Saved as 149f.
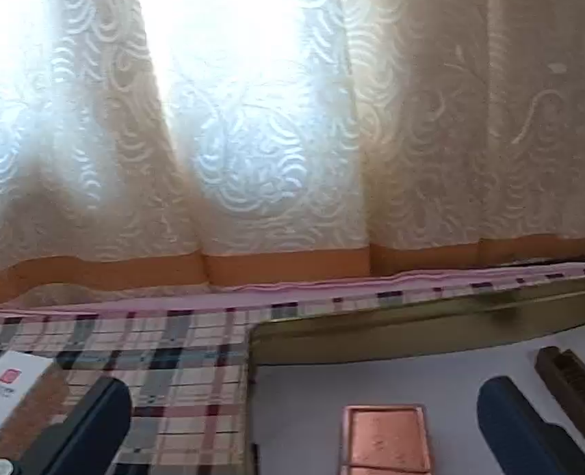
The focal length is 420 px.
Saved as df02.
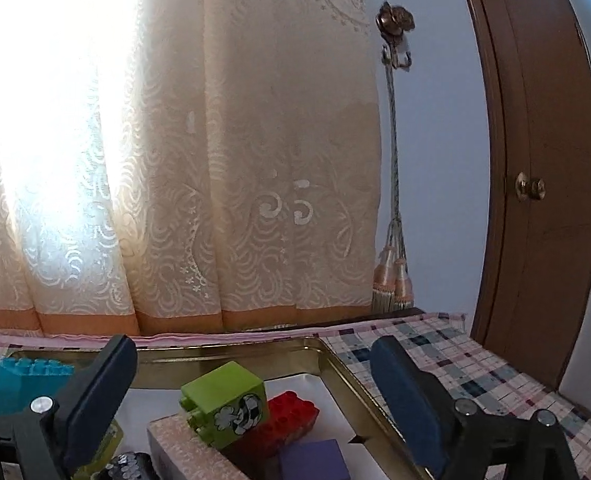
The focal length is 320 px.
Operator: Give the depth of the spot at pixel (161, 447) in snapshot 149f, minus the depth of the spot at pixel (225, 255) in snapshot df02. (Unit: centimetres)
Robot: -15.7
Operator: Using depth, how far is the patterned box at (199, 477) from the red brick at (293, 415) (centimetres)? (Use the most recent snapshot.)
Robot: 8.6
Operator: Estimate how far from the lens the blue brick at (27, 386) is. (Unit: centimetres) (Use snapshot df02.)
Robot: 12.4
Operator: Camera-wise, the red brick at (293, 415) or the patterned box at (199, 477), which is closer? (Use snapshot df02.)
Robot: patterned box
